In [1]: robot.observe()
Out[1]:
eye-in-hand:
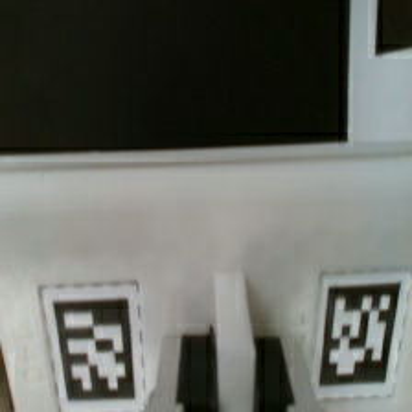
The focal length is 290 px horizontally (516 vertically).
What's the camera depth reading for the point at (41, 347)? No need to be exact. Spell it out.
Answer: three inches
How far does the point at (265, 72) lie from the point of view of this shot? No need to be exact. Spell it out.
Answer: five inches
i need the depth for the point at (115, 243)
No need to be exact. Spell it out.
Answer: three inches
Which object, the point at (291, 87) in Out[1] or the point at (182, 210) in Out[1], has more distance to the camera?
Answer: the point at (291, 87) in Out[1]
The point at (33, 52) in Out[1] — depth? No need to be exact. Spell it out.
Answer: five inches
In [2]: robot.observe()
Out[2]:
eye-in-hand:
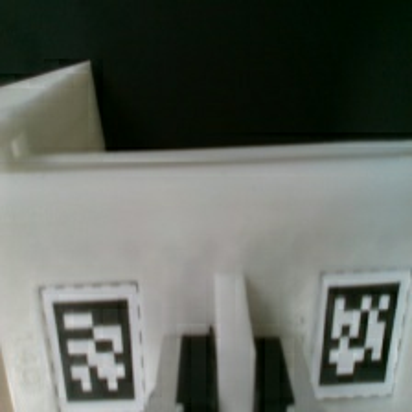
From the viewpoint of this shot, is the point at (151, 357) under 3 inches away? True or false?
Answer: false
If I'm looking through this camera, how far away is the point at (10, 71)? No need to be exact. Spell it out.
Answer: five inches
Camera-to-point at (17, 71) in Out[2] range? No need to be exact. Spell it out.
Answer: five inches
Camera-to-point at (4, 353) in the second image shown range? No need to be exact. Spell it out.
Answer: four inches
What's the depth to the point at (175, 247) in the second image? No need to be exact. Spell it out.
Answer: four inches
